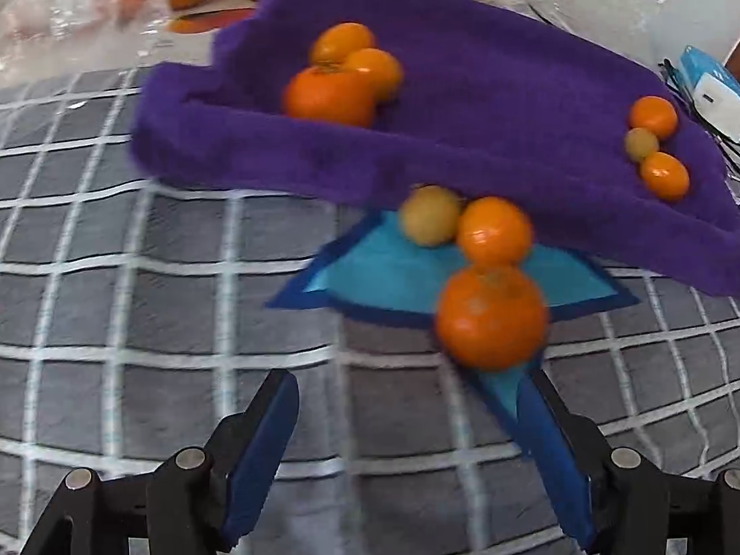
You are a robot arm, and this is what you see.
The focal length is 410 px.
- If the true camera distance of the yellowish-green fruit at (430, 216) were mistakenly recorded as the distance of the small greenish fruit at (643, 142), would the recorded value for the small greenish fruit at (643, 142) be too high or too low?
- too low
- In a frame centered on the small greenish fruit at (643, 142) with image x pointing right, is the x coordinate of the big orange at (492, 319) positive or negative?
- negative
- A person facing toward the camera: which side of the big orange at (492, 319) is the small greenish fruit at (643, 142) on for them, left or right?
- left
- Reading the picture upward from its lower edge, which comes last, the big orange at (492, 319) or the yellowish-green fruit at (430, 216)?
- the yellowish-green fruit
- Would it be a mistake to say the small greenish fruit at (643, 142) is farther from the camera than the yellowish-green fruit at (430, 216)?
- no
